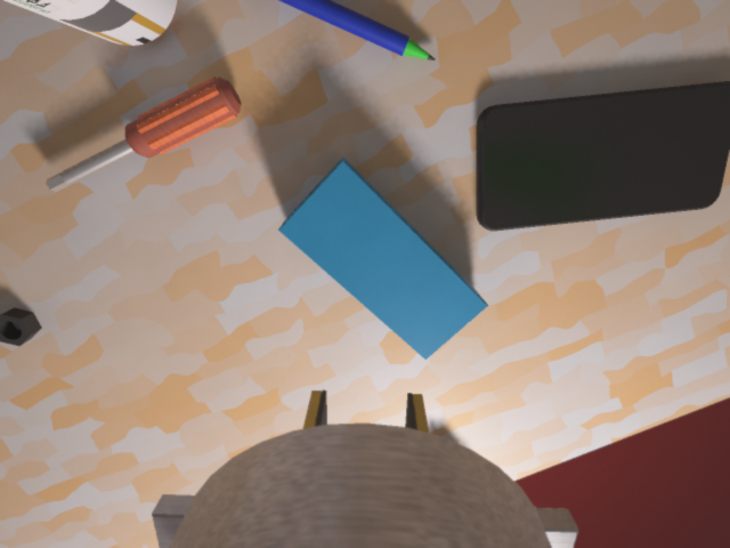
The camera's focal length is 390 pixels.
camera proximity the nut at 23,321 vs the pen at 361,26 ... pen
depth reading for the block at 382,260 (centimetres) ... 21.3
the phone at 601,155 range from camera (centimetres) ... 21.9
farther from lens, the spot at 667,493 or the screwdriver at 162,128 ... spot at 667,493
camera range to the spot at 196,91 (centimetres) ... 19.2
the spot at 684,113 depth (from camera) (centimetres) ... 21.3
measured depth of the spot at 208,391 (centimetres) ... 26.9
